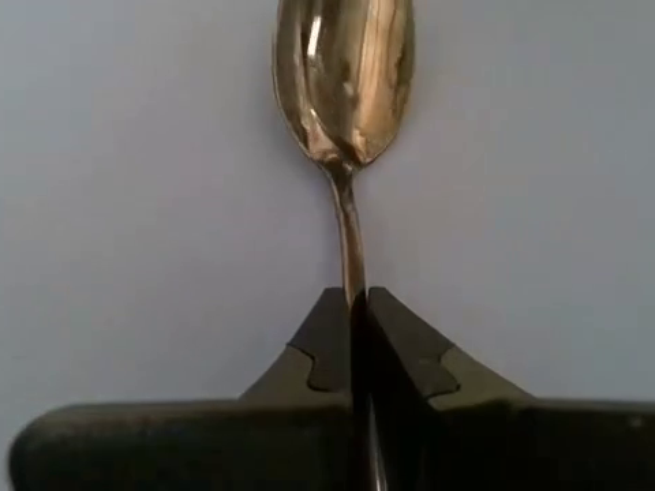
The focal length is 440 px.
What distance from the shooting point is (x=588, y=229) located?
0.437 feet

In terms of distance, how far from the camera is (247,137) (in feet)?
0.423

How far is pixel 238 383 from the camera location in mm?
112

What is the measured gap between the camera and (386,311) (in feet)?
0.304

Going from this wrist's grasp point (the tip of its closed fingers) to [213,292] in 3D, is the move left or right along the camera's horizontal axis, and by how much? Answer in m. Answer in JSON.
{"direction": "left", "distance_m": 0.036}

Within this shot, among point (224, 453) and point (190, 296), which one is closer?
point (224, 453)

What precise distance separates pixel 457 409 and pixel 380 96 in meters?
0.087

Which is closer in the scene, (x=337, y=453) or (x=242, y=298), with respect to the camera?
(x=337, y=453)

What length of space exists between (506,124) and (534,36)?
3.6cm

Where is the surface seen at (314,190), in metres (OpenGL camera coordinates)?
(-0.004, 0.016, -0.127)

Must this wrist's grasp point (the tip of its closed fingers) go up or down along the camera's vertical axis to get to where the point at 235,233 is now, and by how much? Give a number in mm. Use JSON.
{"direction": "up", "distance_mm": 21}

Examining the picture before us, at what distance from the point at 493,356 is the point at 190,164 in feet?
0.323

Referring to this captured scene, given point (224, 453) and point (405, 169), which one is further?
point (405, 169)

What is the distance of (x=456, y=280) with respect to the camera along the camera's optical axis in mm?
125

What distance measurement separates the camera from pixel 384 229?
127 mm

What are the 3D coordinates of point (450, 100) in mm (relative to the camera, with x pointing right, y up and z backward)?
(38, 45, -139)

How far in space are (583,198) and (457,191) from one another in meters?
0.039

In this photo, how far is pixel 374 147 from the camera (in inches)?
4.78

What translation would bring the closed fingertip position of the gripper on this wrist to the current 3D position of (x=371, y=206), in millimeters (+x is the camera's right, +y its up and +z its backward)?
(7, 29, -18)

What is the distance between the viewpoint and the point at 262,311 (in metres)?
0.118

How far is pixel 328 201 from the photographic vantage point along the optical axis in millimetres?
127

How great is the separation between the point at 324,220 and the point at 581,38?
10.9 cm

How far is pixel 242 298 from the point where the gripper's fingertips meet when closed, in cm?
3.0

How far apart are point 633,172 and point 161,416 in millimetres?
154

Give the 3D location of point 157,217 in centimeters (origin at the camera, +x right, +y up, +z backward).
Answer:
(-4.7, 0.8, -12.0)
